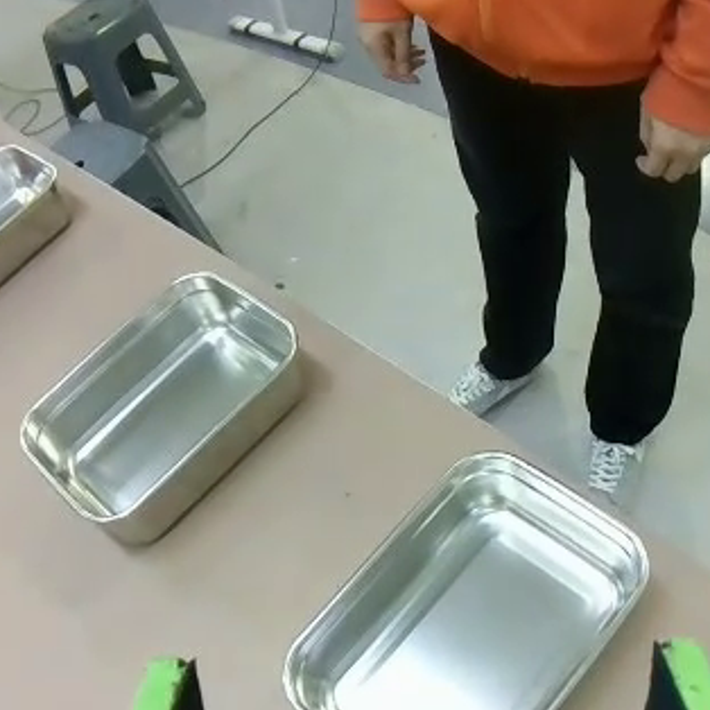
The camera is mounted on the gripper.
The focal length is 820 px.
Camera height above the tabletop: 0.459m
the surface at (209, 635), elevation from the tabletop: 0.000m
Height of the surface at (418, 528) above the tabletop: 0.045m
